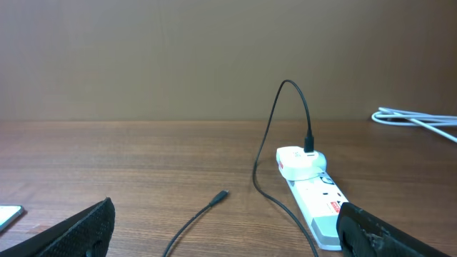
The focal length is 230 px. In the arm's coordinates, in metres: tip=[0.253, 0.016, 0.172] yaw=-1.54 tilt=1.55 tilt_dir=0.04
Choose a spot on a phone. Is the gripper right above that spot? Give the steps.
Phone: pixel (15, 213)
Spot straight below the gripper: below the picture
Gap right in the picture ≈ -0.326 m
Gap up in the picture ≈ 0.181 m
Picture right, in the arm's axes = (cos(yaw), sin(yaw)) = (cos(-1.54), sin(-1.54)) = (0.031, -1.000)
Picture up, in the arm's axes = (-sin(yaw), cos(yaw)) = (1.000, 0.031)
Move = gap right × picture right + gap up × picture up = -0.326 × (0.031, -1.000) + 0.181 × (1.000, 0.031) = (0.171, 0.332) m
Target = tip + move = (0.253, 0.016) + (0.171, 0.332) = (0.424, 0.348) m
Length of the move = √(0.171² + 0.332²) = 0.373 m
Lined up (within 0.02 m)? 0.373 ≥ 0.02, so no
